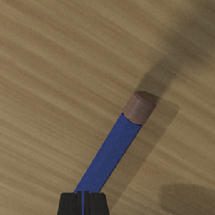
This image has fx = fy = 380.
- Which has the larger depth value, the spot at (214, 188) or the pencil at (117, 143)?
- That's the spot at (214, 188).
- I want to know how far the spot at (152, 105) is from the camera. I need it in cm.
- I'd say 14.8cm.
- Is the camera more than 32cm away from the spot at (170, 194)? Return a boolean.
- False
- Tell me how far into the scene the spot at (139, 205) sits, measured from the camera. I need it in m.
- That's 0.183m.
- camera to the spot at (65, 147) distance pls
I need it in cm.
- Roughly 16.6cm from the viewpoint.
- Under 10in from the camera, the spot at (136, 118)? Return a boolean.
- True
